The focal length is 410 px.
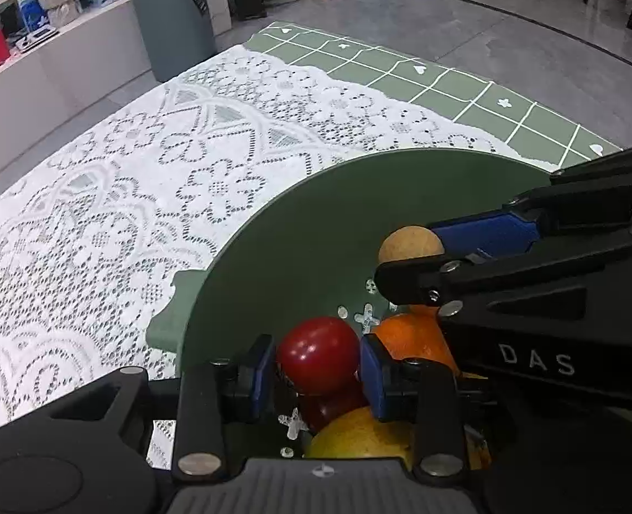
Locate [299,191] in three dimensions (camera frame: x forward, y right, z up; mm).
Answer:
(173, -7, 28)

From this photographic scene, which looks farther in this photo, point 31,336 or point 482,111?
point 482,111

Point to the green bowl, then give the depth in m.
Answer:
(298, 231), 0.181 m

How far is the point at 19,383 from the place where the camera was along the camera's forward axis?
21.0 centimetres

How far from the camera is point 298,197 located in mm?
174

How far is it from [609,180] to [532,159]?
0.204 m

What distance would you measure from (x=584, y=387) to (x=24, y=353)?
0.298m

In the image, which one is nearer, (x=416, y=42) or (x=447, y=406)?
(x=447, y=406)

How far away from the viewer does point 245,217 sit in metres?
0.280

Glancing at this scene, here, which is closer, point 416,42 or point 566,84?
point 566,84

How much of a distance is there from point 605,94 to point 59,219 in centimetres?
160.4

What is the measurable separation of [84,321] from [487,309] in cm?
24.2

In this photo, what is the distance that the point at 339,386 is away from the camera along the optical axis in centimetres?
14.7

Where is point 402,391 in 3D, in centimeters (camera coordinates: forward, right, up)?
(10.0, 2.2, -3.4)

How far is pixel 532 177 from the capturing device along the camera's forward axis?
17.5 centimetres

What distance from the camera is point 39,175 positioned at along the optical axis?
0.343 m

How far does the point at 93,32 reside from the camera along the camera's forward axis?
1106 millimetres

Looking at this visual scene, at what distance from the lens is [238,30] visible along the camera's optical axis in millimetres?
1538

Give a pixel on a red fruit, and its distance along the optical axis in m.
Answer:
(318, 356), 0.144 m
